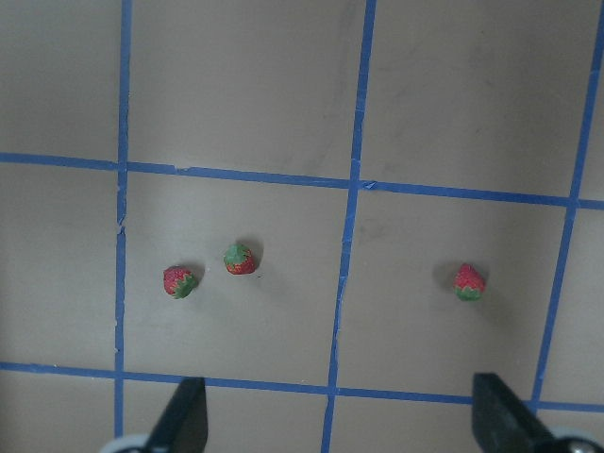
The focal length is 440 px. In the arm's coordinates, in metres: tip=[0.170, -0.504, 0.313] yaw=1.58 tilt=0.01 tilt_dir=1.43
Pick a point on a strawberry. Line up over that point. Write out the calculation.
Strawberry: at (238, 257)
Where the gripper would land: (313, 250)
Gap right in the picture: about -0.078 m
Gap up in the picture: about -0.001 m
Picture right, in the arm's axes = (cos(yaw), sin(yaw)) = (cos(1.58), sin(1.58)) = (-0.009, 1.000)
Picture up, in the arm's axes = (-sin(yaw), cos(yaw)) = (-1.000, -0.009)
Move = gap right * picture right + gap up * picture up = -0.078 * (-0.009, 1.000) + (-0.001) * (-1.000, -0.009) = (0.002, -0.078) m
New position = tip + move = (0.170, -0.504) + (0.002, -0.078) = (0.172, -0.582) m
Distance to move = sqrt(0.002^2 + (-0.078)^2) = 0.078 m
Lined up already (within 0.02 m)? 0.078 >= 0.02, so no
